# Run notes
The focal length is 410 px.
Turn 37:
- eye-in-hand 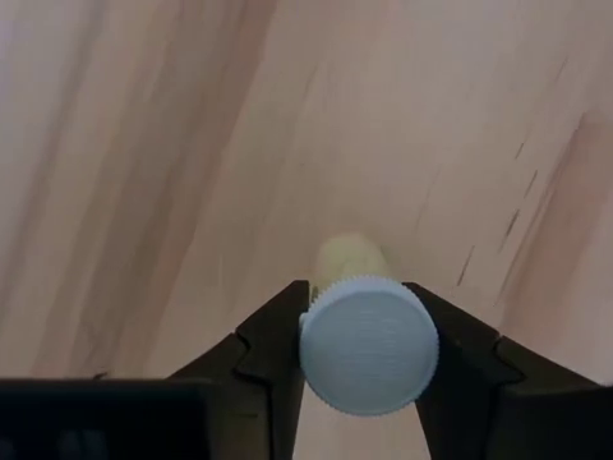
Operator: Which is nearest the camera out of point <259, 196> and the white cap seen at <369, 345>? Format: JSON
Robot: {"answer": "white cap seen at <369, 345>"}
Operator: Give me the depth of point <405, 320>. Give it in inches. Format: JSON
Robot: {"answer_in": 3.0}
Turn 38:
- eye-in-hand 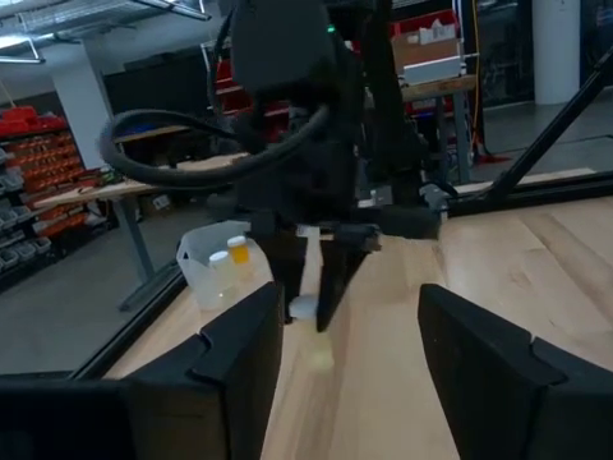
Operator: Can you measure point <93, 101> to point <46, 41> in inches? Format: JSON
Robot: {"answer_in": 33.1}
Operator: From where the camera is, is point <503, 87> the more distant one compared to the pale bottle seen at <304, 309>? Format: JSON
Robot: {"answer": true}
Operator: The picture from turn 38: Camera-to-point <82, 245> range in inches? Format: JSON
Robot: {"answer_in": 178.2}
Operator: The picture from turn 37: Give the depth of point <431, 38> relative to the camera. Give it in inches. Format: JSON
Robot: {"answer_in": 5.3}
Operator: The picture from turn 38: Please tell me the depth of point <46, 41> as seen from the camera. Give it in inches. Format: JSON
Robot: {"answer_in": 192.2}
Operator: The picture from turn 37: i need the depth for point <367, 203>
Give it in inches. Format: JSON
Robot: {"answer_in": 5.5}
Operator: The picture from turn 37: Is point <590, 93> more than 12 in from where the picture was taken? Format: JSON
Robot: {"answer": false}
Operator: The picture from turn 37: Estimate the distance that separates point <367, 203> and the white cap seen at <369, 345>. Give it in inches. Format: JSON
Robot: {"answer_in": 2.8}
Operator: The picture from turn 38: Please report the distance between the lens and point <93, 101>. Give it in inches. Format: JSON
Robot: {"answer_in": 195.2}
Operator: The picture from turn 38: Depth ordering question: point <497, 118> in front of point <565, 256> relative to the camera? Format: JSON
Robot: {"answer": false}
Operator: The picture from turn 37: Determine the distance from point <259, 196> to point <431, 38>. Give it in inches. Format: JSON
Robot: {"answer_in": 3.1}
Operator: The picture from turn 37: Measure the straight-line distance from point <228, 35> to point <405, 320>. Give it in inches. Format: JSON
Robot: {"answer_in": 4.1}
